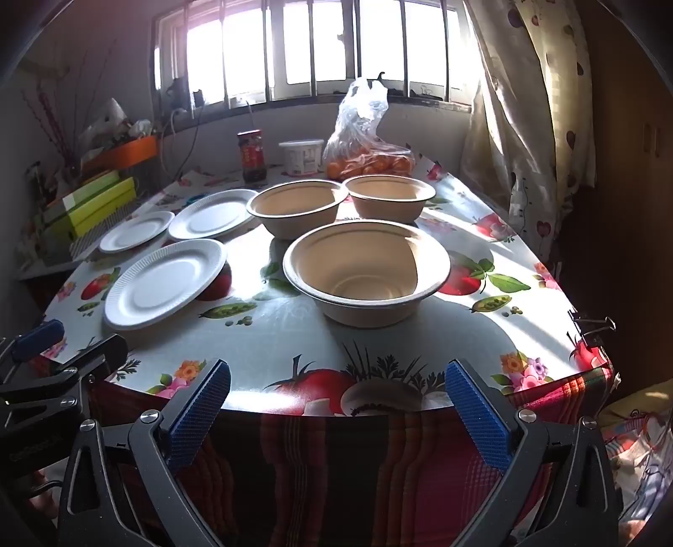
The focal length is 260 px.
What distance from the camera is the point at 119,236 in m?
0.39

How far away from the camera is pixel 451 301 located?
223 mm

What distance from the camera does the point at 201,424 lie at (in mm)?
76

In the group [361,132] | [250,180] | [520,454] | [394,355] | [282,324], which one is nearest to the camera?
[520,454]

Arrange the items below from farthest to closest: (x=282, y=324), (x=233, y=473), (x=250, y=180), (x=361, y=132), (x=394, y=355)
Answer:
(x=250, y=180)
(x=361, y=132)
(x=282, y=324)
(x=394, y=355)
(x=233, y=473)

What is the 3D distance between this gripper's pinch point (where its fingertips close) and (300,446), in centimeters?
6.1

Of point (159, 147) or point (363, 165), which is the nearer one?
point (363, 165)

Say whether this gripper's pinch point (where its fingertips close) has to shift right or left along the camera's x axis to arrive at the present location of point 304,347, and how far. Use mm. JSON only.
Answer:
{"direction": "left", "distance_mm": 25}

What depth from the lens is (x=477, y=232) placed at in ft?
1.09

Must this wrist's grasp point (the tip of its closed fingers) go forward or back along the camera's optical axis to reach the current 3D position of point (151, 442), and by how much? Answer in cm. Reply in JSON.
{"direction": "back", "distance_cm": 7.9}

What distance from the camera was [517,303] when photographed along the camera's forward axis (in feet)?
0.69

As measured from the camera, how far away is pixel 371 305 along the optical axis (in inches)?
6.10

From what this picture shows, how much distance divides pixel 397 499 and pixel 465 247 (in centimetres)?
28.9

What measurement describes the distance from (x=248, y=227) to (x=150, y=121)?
0.72 meters

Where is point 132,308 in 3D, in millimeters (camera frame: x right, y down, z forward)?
(-231, 24, 226)

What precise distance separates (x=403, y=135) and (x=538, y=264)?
0.62m

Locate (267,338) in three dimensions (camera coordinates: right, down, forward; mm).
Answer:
(-54, 41, 195)

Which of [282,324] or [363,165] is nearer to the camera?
[282,324]

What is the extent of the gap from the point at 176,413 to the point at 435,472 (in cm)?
14.3

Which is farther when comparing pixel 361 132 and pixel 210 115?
pixel 210 115

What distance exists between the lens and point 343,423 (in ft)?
0.45

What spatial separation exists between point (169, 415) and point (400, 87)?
36.92 inches

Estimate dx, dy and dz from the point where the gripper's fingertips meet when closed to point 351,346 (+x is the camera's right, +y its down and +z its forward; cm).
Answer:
(1.0, 0.7, 5.9)

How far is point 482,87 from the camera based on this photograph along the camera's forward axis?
470 millimetres

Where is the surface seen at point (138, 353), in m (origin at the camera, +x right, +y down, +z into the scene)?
(-0.179, 0.060, 0.179)

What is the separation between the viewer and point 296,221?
0.28 metres

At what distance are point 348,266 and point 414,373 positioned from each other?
0.13 metres
